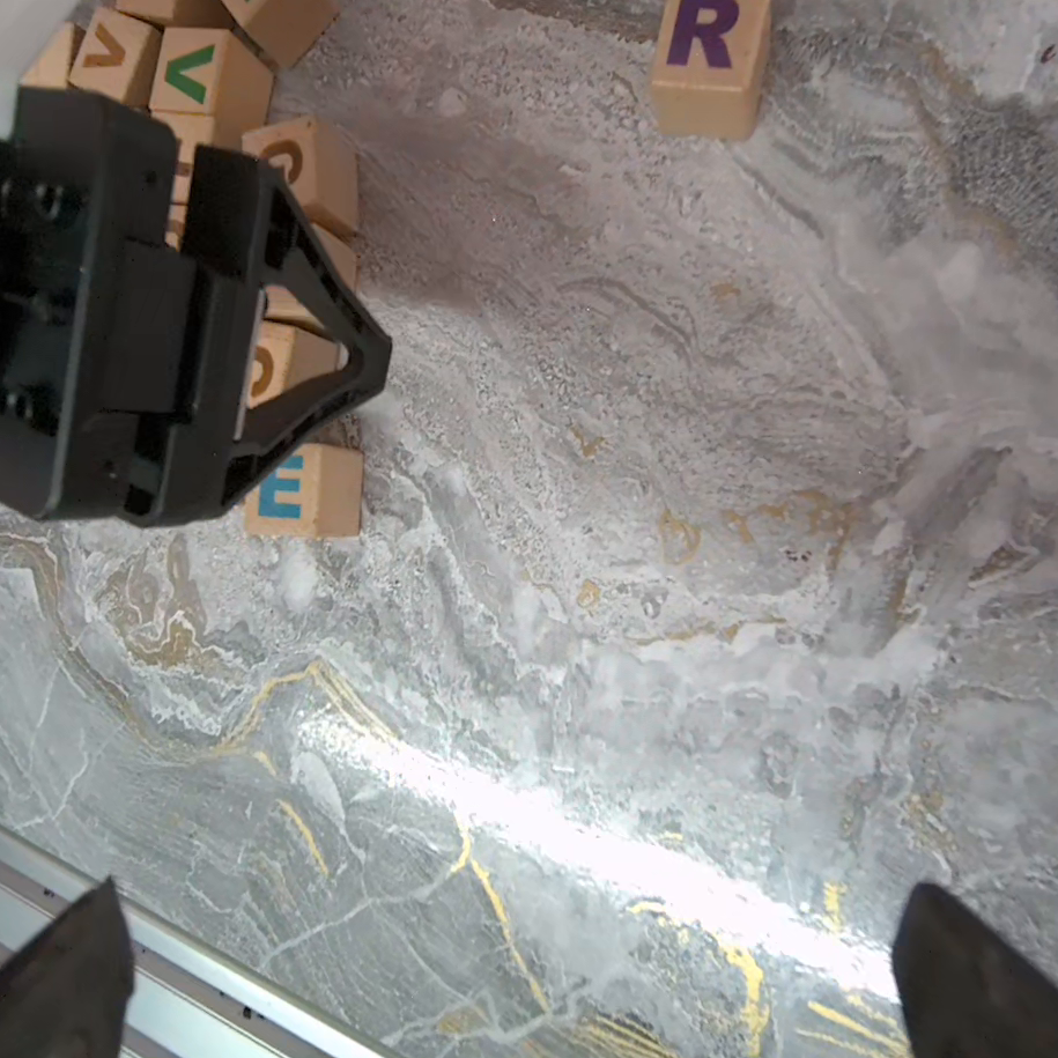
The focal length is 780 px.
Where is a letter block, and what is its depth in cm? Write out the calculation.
Pixel: (711, 46)
Edges: (654, 56), (766, 65)
Apparent size = √((766 - 654)² + (65 - 56)²) = 112 px
True size ≈ 3.2 cm
Distance from the camera = focal length · true size / apparent size = 780 · 3.2 / 112 = 22.3 cm
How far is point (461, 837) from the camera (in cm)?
26.8
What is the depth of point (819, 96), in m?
0.244
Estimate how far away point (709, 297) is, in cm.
25.1
